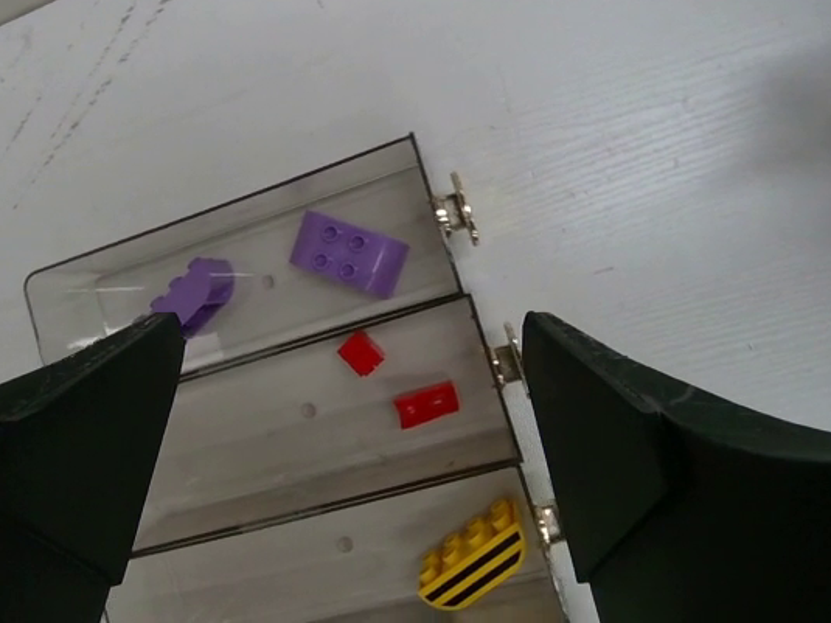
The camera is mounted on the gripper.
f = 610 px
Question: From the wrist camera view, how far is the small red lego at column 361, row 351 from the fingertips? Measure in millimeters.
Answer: approx. 185 millimeters

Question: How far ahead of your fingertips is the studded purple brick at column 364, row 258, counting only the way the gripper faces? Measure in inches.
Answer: approx. 4.9 inches

